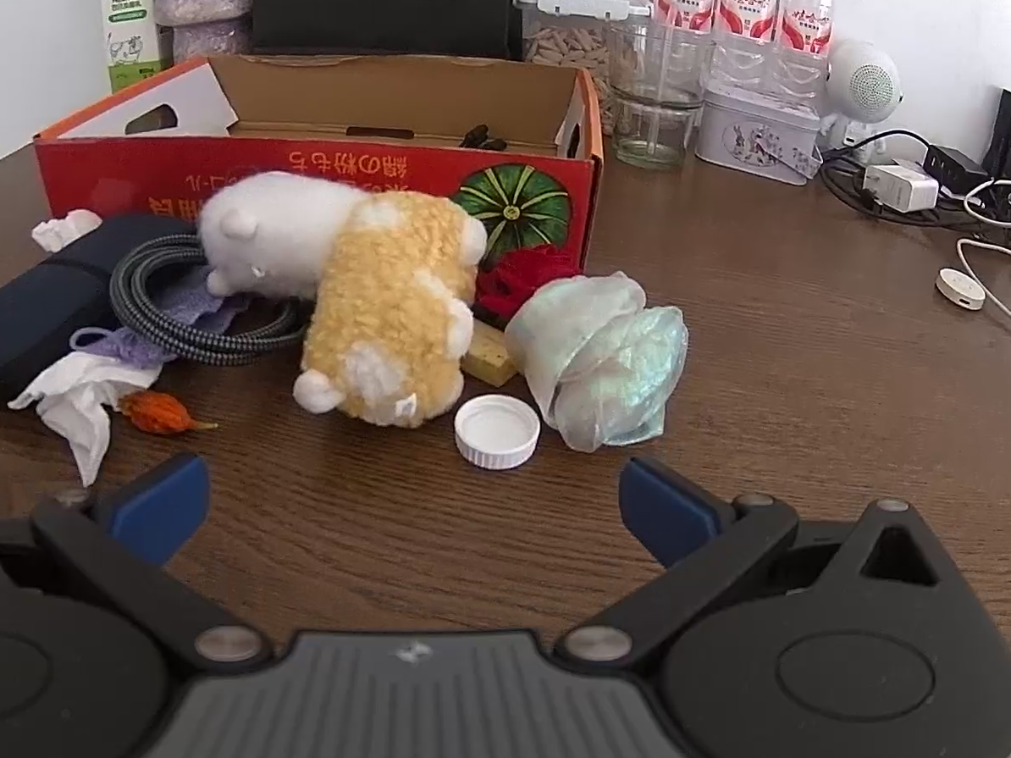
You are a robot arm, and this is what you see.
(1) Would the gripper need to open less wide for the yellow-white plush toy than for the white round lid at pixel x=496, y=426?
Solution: no
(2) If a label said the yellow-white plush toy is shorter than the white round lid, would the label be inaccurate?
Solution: yes
